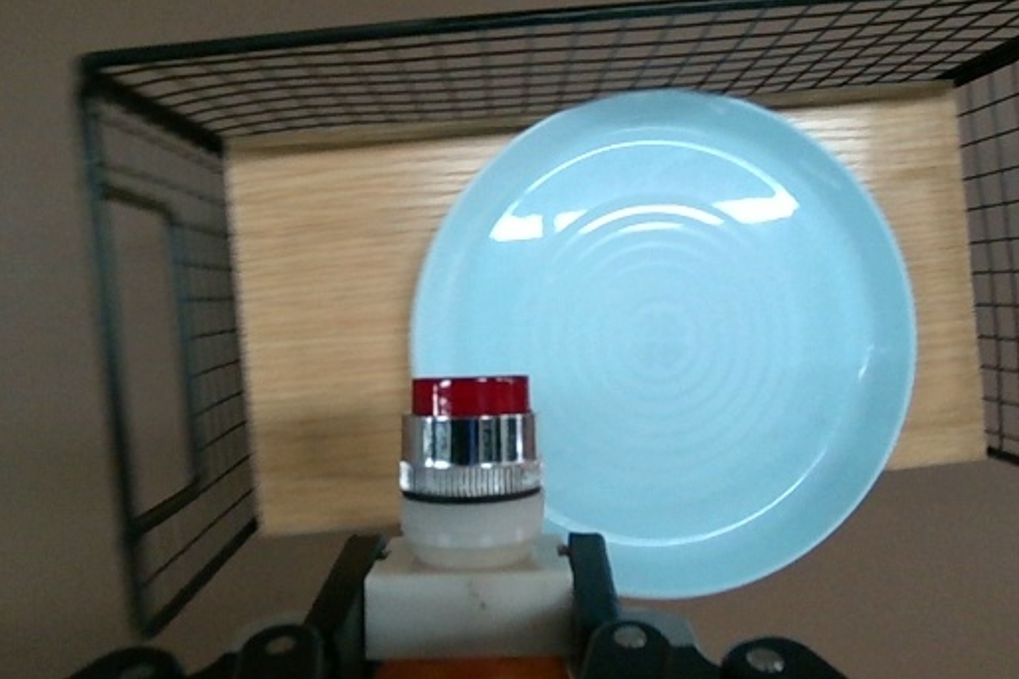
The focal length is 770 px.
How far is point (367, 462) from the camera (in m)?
0.286
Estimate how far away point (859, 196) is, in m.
0.279
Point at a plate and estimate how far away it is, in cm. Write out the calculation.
Pixel: (665, 254)
Opposite edges: (515, 139), (846, 518)
Size in the image = sqrt((846 - 515)^2 + (518 - 139)^2) = 503 px
Physical size ≈ 17.9 cm
Distance = focal length * physical size / size in the image = 770 * 17.9 / 503 = 27.4 cm
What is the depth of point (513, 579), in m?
0.132
